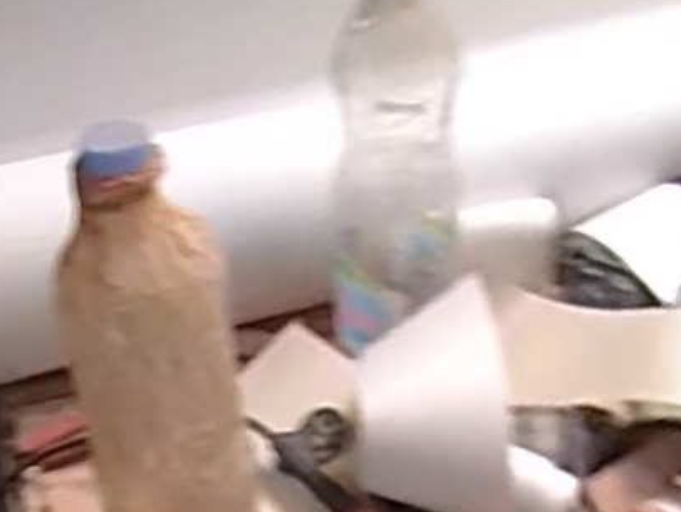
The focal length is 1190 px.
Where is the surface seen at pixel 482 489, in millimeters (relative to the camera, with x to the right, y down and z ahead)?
(78, 128, 665)

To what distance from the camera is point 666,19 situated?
3.798 ft

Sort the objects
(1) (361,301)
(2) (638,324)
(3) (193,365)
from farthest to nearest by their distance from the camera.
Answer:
(1) (361,301)
(2) (638,324)
(3) (193,365)

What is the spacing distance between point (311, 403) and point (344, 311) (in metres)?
0.113

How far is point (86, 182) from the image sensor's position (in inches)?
21.01

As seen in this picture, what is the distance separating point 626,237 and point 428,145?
9.94 inches

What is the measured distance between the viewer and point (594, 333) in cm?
77.7

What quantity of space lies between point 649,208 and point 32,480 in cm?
52.4

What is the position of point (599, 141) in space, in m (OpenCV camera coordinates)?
(0.214, -0.094, 0.994)

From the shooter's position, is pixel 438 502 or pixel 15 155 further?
pixel 15 155

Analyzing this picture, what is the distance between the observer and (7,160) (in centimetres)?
95.9

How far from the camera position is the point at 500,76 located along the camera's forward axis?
110.9 cm

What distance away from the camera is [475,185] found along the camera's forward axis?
95.7 centimetres

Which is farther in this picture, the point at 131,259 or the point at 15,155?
the point at 15,155

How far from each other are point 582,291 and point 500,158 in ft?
0.521

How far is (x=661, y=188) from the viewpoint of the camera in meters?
0.970

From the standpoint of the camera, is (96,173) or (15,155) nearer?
(96,173)

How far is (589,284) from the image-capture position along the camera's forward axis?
2.835 ft

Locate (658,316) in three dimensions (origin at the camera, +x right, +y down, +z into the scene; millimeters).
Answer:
(203, 39, 775)

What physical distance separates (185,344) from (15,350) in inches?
14.70

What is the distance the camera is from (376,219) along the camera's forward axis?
87.8 cm

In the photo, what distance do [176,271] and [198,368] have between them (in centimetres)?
5.9

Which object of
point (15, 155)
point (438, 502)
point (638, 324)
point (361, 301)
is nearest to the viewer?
point (438, 502)
